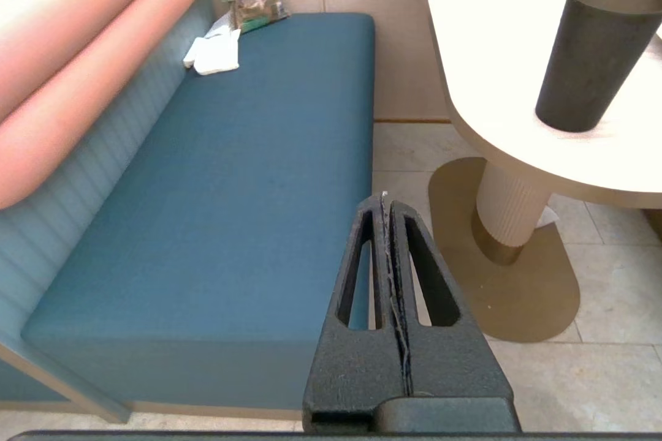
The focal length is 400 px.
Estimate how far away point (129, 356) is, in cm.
63.9
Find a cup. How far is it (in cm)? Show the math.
Pixel: (608, 28)
Opposite edges: (558, 29), (627, 74)
Span in pixels = √((627 − 558)² + (74 − 29)²) = 82 px
Real span ≈ 7.1 cm
Depth = focal length × real span ÷ span in pixels = 400 × 7.1 ÷ 82 = 34.6 cm
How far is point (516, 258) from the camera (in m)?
1.253
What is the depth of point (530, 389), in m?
1.025
